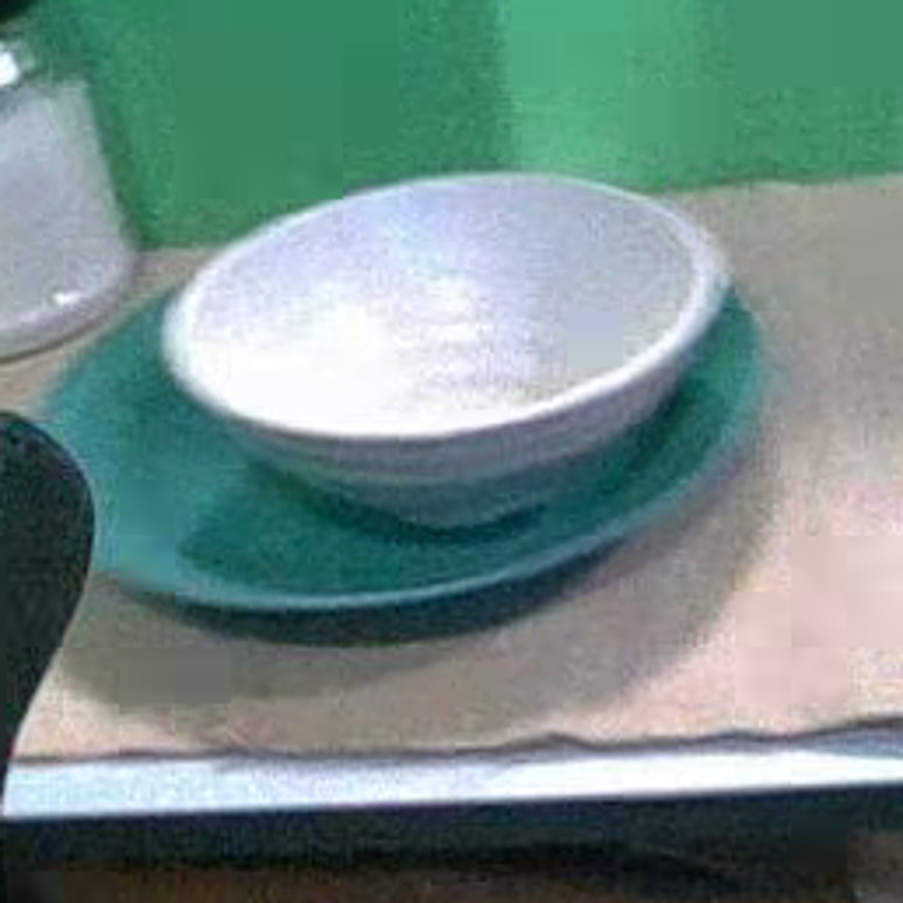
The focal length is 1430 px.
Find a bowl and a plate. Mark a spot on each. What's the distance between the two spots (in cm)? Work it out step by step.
Bowl: pixel (425, 348), depth ≈ 44.9 cm
Plate: pixel (201, 526), depth ≈ 40.0 cm
Difference across the image ≈ 8.1 cm
Depth difference = 44.9 − 40.0 = 4.9 cm
Total distance = √(difference across the image² + depth difference²) = √(8.1² + 4.9²) = 9.5 cm
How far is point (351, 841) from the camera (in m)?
0.325
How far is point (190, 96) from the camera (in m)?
0.583
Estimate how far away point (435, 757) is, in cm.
33.1
